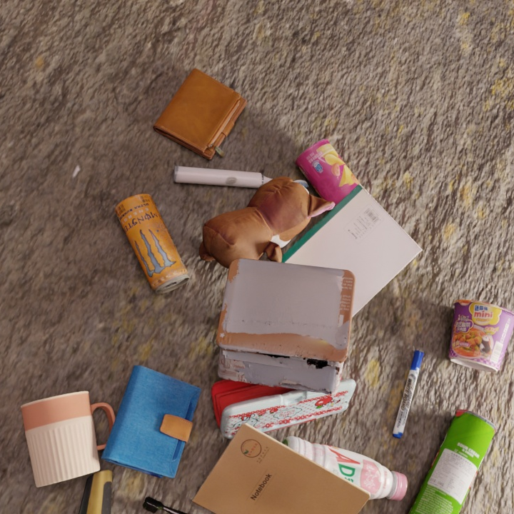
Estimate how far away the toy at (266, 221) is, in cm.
101.7
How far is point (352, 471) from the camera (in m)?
0.936
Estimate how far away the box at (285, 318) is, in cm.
91.7
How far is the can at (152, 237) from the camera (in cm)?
98.3
